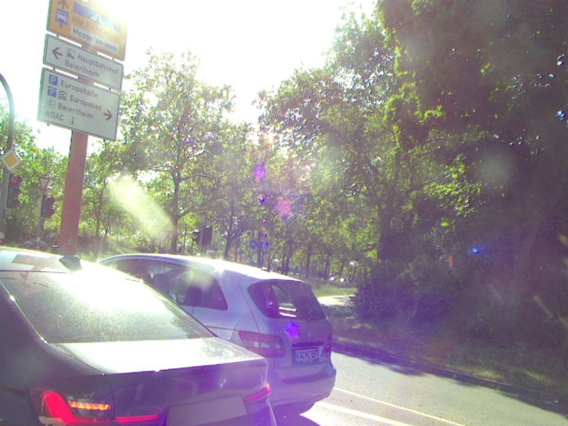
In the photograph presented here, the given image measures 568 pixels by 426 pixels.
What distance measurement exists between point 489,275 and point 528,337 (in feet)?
12.7

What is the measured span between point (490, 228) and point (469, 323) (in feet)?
10.1

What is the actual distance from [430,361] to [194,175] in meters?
25.3

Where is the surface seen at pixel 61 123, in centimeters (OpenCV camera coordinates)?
(-509, -195, 1290)

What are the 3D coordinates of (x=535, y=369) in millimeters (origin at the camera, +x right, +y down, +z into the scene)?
(5424, 3255, 11944)

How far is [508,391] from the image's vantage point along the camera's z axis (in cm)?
1038

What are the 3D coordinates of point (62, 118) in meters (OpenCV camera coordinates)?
(-5.08, -2.07, 12.92)

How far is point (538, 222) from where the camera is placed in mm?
13091

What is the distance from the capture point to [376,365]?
1165 centimetres

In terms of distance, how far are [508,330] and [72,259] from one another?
40.7 feet

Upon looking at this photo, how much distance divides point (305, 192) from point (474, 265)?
1572cm

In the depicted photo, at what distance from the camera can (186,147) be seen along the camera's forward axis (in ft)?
110

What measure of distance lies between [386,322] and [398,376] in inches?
252

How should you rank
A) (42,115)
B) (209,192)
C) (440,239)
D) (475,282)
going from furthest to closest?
(209,192) → (440,239) → (475,282) → (42,115)

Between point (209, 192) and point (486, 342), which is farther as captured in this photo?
point (209, 192)

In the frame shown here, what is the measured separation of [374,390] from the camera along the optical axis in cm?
861

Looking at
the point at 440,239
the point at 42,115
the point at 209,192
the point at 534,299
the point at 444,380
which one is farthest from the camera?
the point at 209,192

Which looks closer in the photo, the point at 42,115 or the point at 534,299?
the point at 42,115

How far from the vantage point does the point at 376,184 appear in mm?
29741

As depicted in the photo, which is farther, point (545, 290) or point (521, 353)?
point (545, 290)

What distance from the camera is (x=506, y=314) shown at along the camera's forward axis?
1396 centimetres

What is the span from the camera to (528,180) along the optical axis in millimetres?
11893

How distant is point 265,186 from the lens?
105ft
